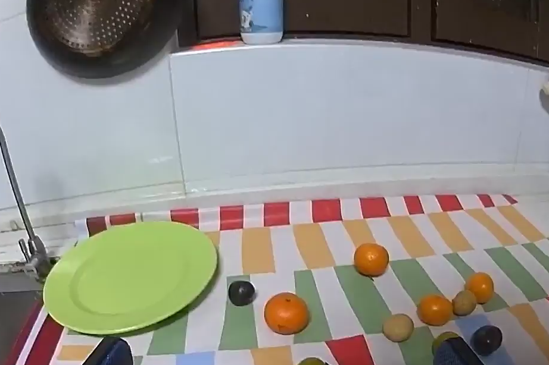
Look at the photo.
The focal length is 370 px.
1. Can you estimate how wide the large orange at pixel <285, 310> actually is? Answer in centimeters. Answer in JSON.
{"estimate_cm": 4.1}
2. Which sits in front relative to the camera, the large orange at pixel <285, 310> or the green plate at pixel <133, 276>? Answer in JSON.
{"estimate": "large orange"}
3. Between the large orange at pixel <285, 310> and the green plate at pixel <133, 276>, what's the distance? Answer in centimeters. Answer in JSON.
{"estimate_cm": 20.6}
